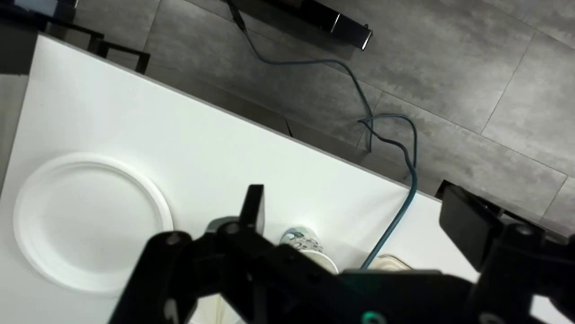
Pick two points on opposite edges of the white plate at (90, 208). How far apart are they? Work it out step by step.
Physical size ≈ 21.5 cm
Opposite edges: (42, 274), (130, 167)
Apparent size = √((130 − 42)² + (274 − 167)²) = 139 px
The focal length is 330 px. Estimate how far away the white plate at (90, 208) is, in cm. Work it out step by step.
Distance from the camera = focal length × physical size / apparent size = 330 × 21.5 / 139 = 51.0 cm
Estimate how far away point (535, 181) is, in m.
1.395
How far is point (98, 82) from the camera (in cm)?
45.7
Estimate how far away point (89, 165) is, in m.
0.470
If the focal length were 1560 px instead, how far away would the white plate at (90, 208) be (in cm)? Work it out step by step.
Distance from the camera = focal length × physical size / apparent size = 1560 × 21.5 / 139 = 241.3 cm
